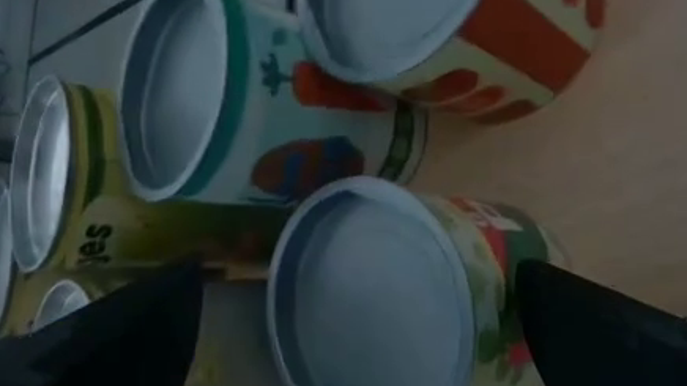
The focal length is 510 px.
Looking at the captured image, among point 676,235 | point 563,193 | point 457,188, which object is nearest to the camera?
point 676,235

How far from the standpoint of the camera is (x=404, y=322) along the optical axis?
11.2 cm

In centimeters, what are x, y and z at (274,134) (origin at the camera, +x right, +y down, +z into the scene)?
(-1.9, -1.6, 13.8)

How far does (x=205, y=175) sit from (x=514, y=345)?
0.277 ft

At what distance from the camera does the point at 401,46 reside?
0.123 meters

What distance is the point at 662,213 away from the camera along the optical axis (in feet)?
0.423

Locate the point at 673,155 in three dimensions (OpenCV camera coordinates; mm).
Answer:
(82, -9, 129)

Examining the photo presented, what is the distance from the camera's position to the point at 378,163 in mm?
168

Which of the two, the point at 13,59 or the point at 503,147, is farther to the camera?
the point at 13,59

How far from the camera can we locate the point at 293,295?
0.454 feet

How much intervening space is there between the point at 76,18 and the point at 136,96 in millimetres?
3719

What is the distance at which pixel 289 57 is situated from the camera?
0.455 feet

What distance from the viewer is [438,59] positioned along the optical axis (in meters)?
0.117

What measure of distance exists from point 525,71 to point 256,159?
7.5cm

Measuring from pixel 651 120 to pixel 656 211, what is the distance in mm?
23

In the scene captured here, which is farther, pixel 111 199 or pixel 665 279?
pixel 111 199

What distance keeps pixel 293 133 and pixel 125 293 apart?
2.84 inches

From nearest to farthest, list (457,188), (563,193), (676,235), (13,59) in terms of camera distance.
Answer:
(676,235) < (563,193) < (457,188) < (13,59)

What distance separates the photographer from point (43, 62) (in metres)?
3.798

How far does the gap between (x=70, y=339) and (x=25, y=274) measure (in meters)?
0.149

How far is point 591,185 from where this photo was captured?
141mm

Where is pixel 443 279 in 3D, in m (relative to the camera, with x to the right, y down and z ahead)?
(0.020, 0.018, 0.105)

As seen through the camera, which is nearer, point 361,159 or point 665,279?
point 665,279
